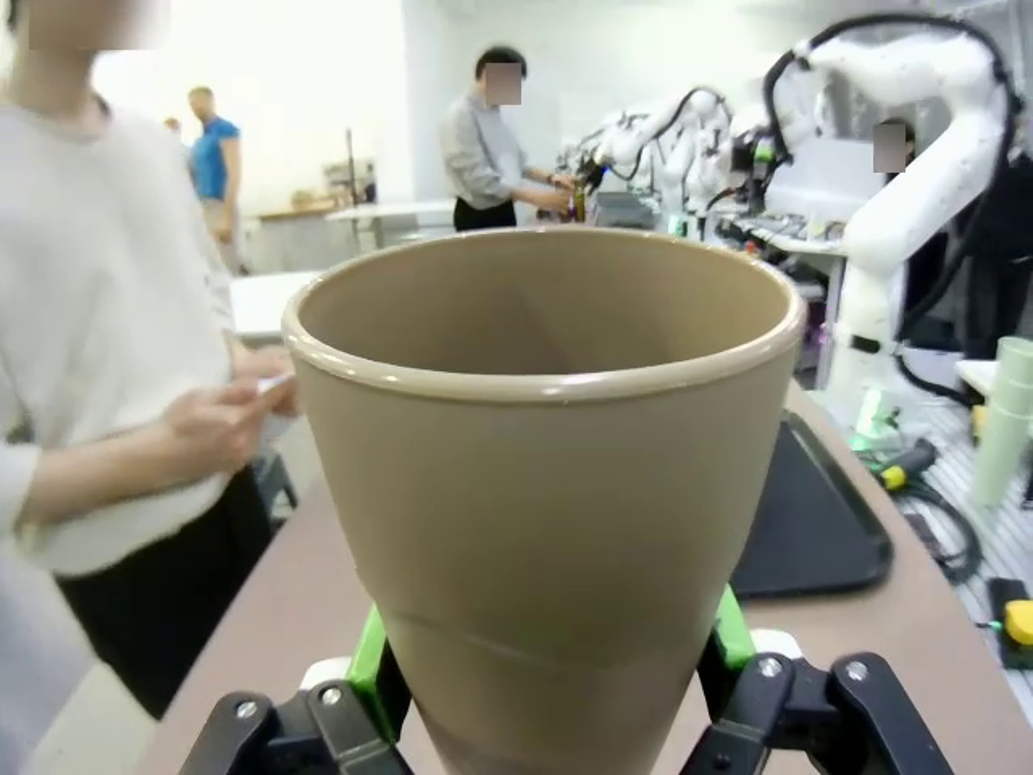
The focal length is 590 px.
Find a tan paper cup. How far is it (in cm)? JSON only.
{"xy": [543, 407], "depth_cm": 5.8}
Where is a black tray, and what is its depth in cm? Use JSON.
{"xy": [819, 541], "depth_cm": 46.2}
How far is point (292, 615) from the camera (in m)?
0.41
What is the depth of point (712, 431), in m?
0.06
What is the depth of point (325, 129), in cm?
393.9
